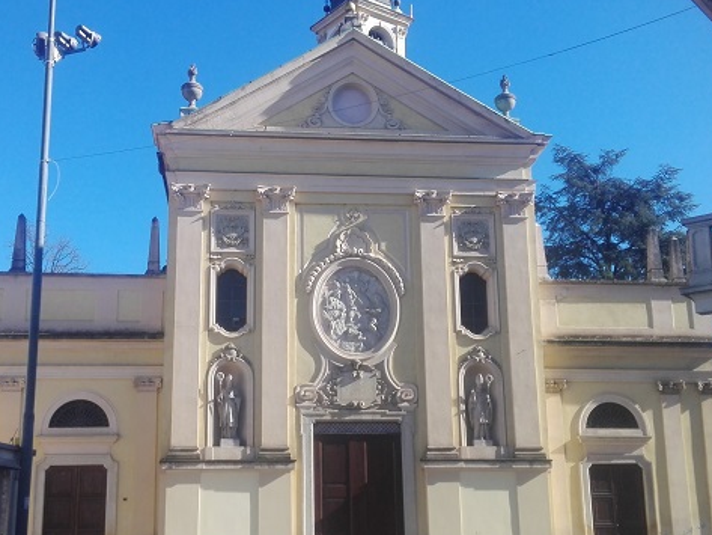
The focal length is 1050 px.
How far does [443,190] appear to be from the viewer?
25.4m

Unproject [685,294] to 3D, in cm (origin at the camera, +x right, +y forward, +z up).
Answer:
(453, 1453, -37)

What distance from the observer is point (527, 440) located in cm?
2416

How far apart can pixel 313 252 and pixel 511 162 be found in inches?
212

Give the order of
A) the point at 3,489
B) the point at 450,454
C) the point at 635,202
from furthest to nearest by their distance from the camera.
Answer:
the point at 635,202 → the point at 450,454 → the point at 3,489

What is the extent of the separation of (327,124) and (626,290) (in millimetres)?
8645

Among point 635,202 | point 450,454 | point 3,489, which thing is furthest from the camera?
point 635,202

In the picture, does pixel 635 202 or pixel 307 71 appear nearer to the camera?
pixel 307 71

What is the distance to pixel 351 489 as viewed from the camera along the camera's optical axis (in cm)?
2393

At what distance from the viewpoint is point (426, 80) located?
85.4 ft

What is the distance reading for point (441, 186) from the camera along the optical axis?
83.6 ft

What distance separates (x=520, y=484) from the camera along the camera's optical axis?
23940 mm

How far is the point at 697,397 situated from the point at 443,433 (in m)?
6.76

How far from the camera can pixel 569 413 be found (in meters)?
25.4

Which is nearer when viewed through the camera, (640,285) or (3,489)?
(3,489)

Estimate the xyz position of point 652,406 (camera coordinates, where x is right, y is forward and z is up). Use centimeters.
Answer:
(722, 2574, -337)

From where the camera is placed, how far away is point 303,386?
2404 centimetres

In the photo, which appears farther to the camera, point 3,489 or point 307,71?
point 307,71

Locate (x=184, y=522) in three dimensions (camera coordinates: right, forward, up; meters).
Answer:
(-3.76, 22.83, -5.57)

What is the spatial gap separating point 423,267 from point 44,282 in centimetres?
931

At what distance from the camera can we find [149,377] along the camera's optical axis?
24719mm

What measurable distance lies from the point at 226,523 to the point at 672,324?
39.7 feet

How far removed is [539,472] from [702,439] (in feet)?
15.1
